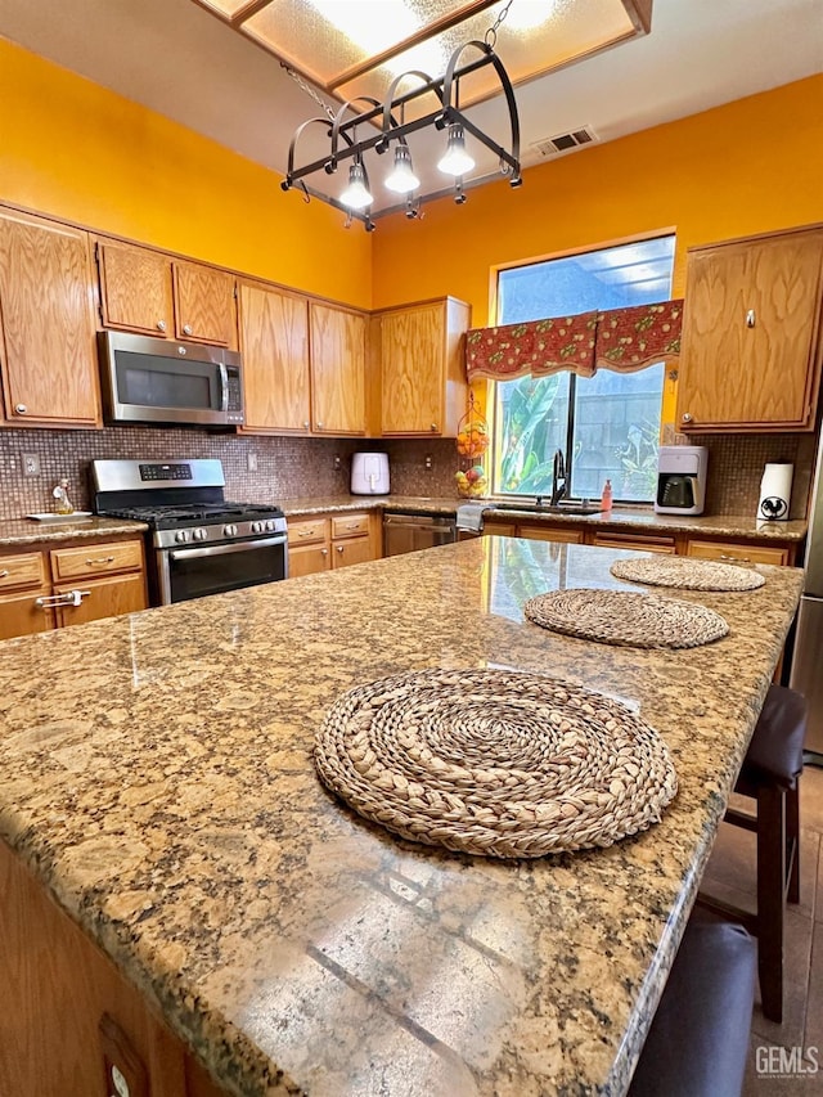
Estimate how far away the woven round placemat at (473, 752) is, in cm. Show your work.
Endpoints: (315, 738), (677, 786)
Actual size ≈ 36.6 cm
Size in pixels = √((677 - 315)² + (786 - 738)²) = 365 px
Focal length ≈ 560 px
Distance = focal length · actual size / size in pixels = 560 · 36.6 / 365 = 56.2 cm
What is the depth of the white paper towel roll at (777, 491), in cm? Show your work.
Endpoints: (778, 462), (771, 521)
Actual size ≈ 29.9 cm
Size in pixels = √((778 - 771)² + (521 - 462)²) = 59 px
Distance = focal length · actual size / size in pixels = 560 · 29.9 / 59 = 283.8 cm
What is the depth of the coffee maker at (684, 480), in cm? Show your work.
Endpoints: (681, 445), (681, 516)
Actual size ≈ 38.7 cm
Size in pixels = 516 - 445 = 71 px
Distance = focal length · actual size / size in pixels = 560 · 38.7 / 71 = 305.2 cm
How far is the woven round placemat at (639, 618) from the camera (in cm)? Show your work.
Endpoints: (524, 607), (728, 630)
Actual size ≈ 39.9 cm
Size in pixels = √((728 - 524)² + (630 - 607)²) = 205 px
Distance = focal length · actual size / size in pixels = 560 · 39.9 / 205 = 109.0 cm
